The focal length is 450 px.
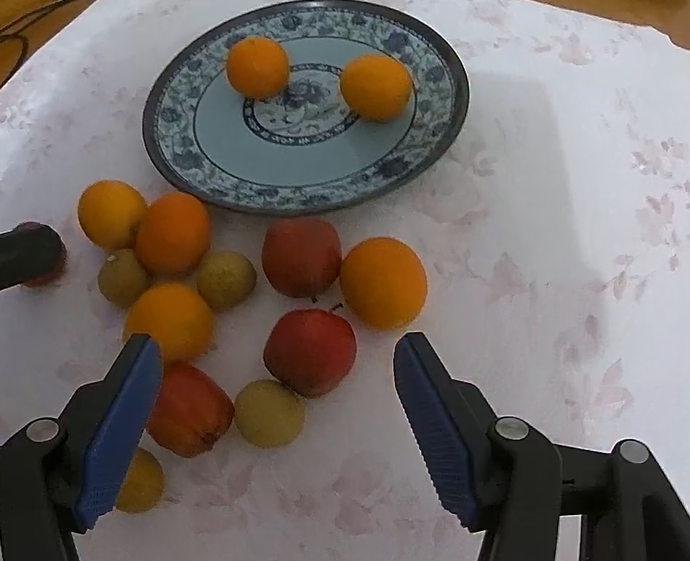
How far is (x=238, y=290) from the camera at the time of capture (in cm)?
17.0

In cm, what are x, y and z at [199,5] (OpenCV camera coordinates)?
(-11.5, -22.5, 30.5)

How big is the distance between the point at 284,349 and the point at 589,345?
0.123 metres

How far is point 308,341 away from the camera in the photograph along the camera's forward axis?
0.147 meters

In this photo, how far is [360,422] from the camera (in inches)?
6.35

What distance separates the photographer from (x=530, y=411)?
6.20 inches

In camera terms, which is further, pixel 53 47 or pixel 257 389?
pixel 53 47

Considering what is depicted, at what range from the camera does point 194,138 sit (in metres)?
0.220

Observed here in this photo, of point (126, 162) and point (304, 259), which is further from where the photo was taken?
point (126, 162)

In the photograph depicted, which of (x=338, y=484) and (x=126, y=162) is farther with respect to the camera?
(x=126, y=162)

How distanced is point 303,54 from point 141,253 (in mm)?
161

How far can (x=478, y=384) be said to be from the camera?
0.165 m

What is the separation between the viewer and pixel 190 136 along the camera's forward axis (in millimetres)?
221

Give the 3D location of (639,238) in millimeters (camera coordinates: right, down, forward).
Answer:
(142, -15, 182)

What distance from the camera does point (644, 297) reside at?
0.557 ft

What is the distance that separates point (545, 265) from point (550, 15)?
21.5 cm

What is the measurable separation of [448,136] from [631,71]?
169mm
